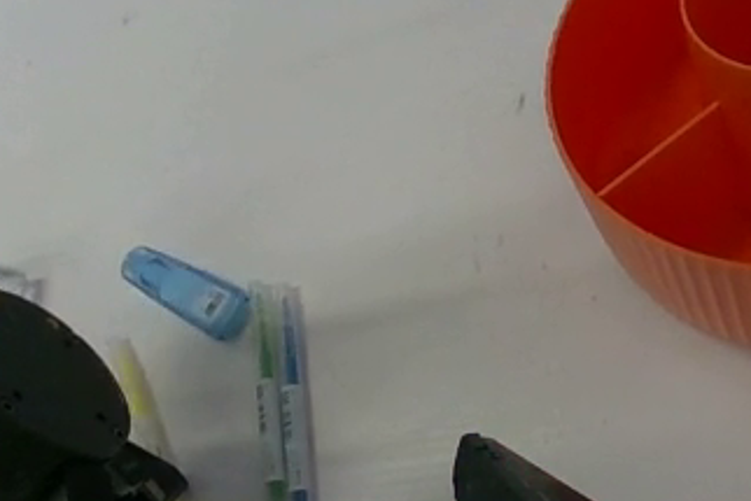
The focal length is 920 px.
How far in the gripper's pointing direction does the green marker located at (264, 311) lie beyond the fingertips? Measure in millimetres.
209 mm
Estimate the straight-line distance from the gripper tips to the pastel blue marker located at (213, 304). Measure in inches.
11.4 in
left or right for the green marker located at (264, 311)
right
